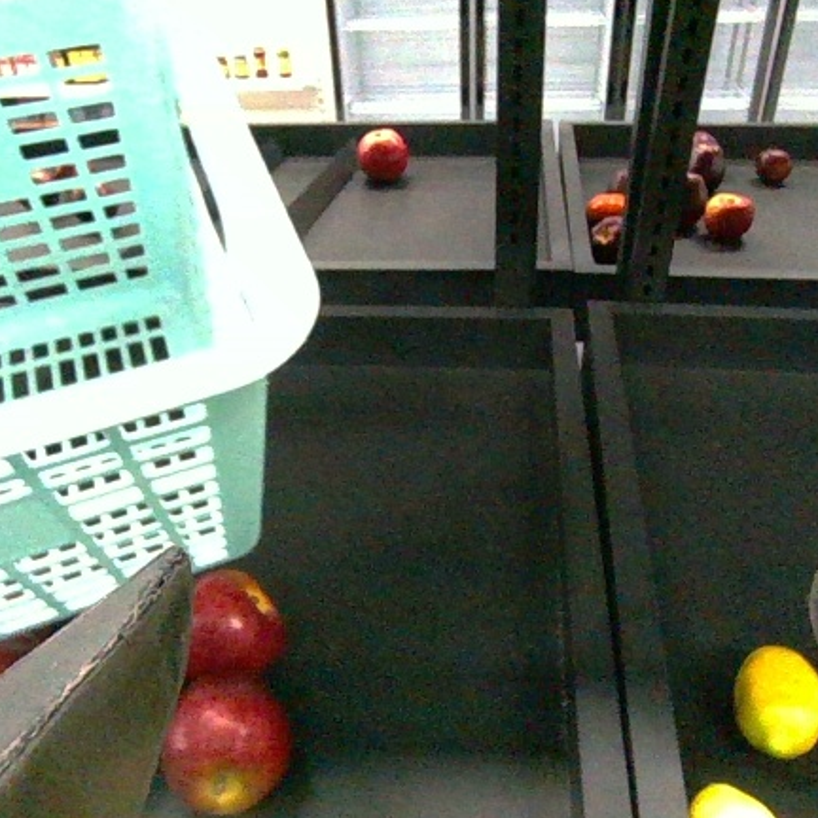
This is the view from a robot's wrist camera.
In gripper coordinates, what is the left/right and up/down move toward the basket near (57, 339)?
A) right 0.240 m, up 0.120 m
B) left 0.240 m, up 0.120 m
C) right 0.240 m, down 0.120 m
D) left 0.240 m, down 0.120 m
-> D
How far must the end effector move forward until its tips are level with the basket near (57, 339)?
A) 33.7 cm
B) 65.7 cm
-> A
